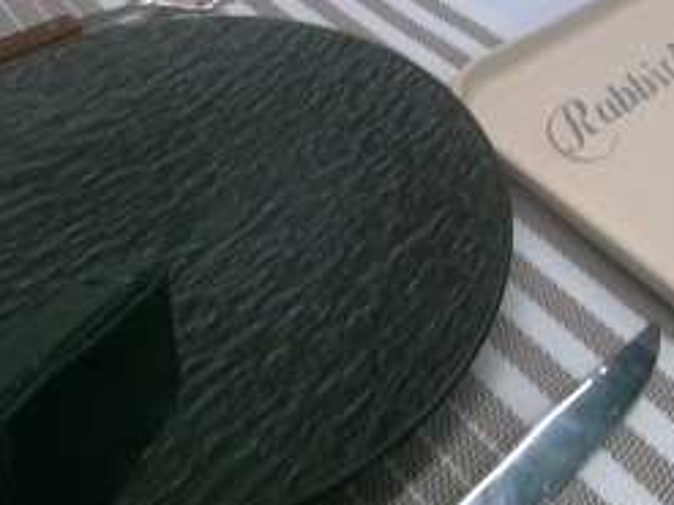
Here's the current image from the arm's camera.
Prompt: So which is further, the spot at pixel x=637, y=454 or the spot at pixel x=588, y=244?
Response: The spot at pixel x=588, y=244.

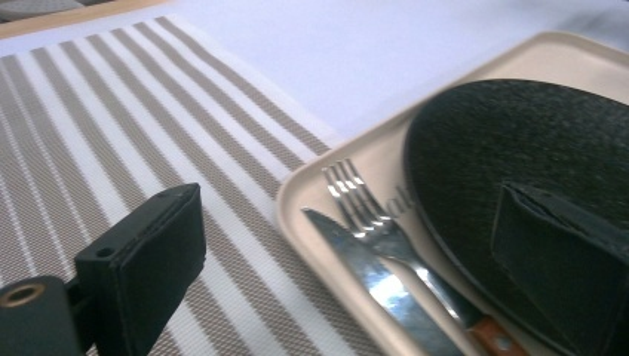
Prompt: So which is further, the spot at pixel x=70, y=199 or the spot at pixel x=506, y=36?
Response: The spot at pixel x=506, y=36.

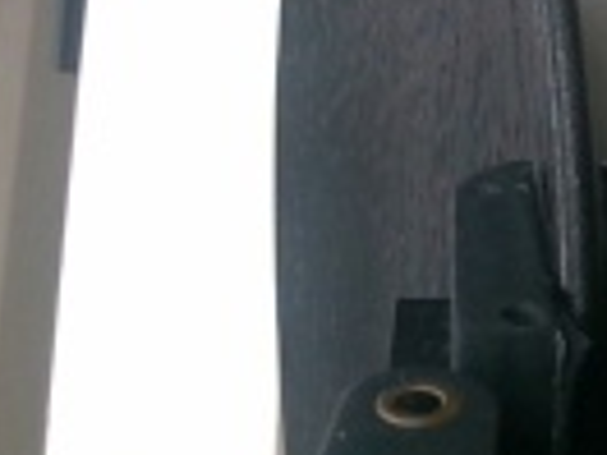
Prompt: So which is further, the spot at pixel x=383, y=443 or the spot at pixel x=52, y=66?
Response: The spot at pixel x=52, y=66.

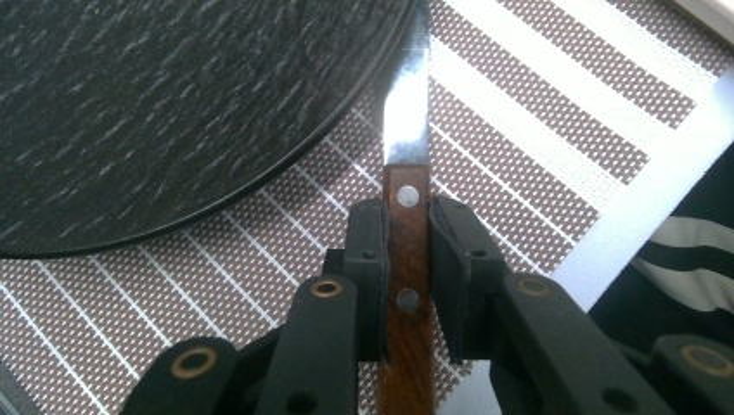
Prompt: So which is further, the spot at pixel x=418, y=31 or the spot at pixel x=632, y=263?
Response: The spot at pixel x=632, y=263.

